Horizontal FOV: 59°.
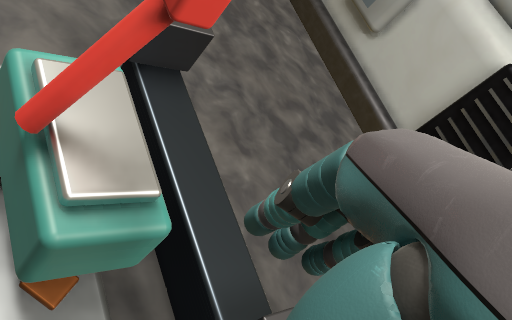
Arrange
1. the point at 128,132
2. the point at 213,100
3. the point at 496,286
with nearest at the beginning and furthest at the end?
the point at 496,286
the point at 128,132
the point at 213,100

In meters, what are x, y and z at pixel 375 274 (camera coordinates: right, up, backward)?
(0.021, -0.020, -0.080)

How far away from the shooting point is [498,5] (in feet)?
6.404

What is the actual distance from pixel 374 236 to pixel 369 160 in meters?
0.019

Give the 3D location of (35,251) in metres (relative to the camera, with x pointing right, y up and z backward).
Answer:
(-0.117, -0.048, -0.241)

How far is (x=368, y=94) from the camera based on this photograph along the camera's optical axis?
7.417 ft

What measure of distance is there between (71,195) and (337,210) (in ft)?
0.466

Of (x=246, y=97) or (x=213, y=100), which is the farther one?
(x=246, y=97)

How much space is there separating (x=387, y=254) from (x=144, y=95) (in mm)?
371

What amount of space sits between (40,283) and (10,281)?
0.059 ft

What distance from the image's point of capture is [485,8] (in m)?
1.986

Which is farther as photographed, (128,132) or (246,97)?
(246,97)

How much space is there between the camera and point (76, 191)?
0.242m

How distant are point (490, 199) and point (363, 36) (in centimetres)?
244.2

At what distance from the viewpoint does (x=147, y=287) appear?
38.3 centimetres

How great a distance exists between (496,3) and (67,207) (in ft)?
7.122

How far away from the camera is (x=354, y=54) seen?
2.408 m

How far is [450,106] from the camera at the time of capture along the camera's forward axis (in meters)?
1.989

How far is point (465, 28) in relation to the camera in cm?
199.6

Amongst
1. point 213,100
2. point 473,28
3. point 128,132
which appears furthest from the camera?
point 473,28

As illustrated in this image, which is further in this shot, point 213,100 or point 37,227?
point 213,100

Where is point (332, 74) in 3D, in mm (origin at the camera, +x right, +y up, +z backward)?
(405, 453, -2413)

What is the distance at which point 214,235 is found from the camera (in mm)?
378
